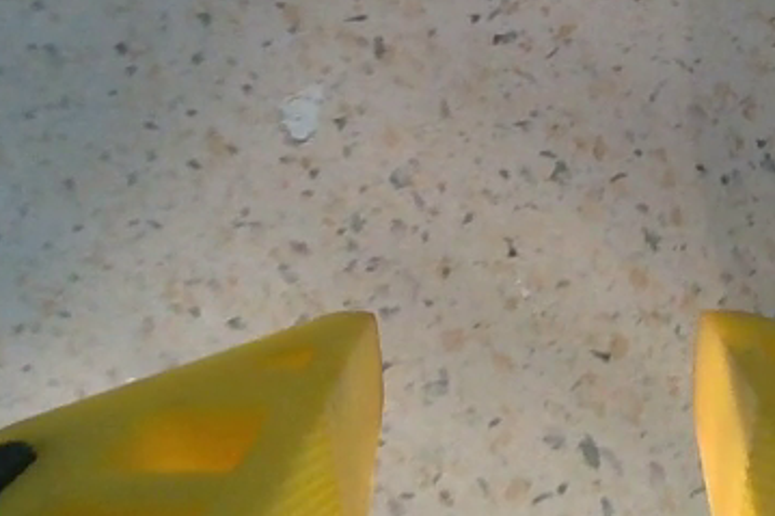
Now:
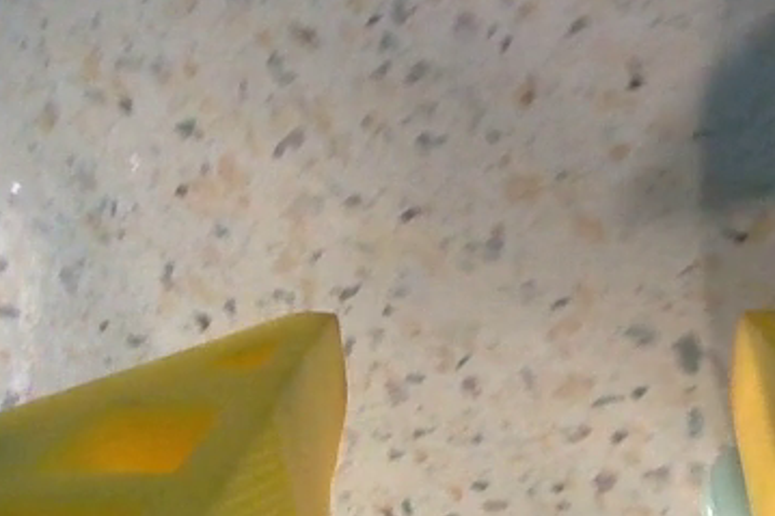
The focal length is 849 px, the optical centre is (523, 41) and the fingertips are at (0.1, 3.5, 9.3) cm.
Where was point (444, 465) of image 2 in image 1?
out of view
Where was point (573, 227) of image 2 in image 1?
[491, 363]
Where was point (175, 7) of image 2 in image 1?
[219, 239]
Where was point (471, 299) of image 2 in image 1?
[434, 427]
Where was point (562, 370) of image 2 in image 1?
[505, 475]
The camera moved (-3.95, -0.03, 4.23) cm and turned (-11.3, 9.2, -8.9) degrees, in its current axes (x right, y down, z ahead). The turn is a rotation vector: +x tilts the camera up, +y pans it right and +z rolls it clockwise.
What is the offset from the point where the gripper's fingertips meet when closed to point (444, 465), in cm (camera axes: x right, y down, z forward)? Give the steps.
Same point in image 1: out of view, so can't triangulate
Depth ≈ 11.0 cm
Right of the camera = (x − centre x) × depth / focal length = (444 − 523) × 11.0 / 849 = -1.0 cm
Down from the camera = (y − centre y) × depth / focal length = (465 − 41) × 11.0 / 849 = 5.5 cm
From the fingertips = (right, down, depth) − fingertips = (-1.0, 5.5, 11.0) − (0.1, 3.5, 9.3) = (-1.1, 2.0, 1.7) cm
Is that point where the fingertips would close? no
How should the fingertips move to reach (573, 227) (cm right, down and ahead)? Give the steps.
Same point in image 1: (491, 363)
Lens distortion: small
With the camera's turn undone = (491, 363) rotated by (11.3, -9.2, 8.9) degrees = (322, 169)
Parallax in x = 322 − 573 = -251 px
Pixels from centre = 322 − 523 = -201 px
Depth = (focal length × move right − pixels from centre × move ahead) / parallax = (849 × (-3.95) − (-201) × 4.23) / (-251) = (-3353.55 − (-850.23)) / (-251) = -2503.32 / (-251) = 10.0 cm
Right of the camera = (x − centre x) × depth / focal length = (573 − 523) × 10.0 / 849 = 0.6 cm
Down from the camera = (y − centre y) × depth / focal length = (227 − 41) × 10.0 / 849 = 2.2 cm
From the fingertips = (right, down, depth) − fingertips = (0.6, 2.2, 10.0) − (0.1, 3.5, 9.3) = (0.5, -1.3, 0.7) cm
Is that point where the fingertips would close? maybe
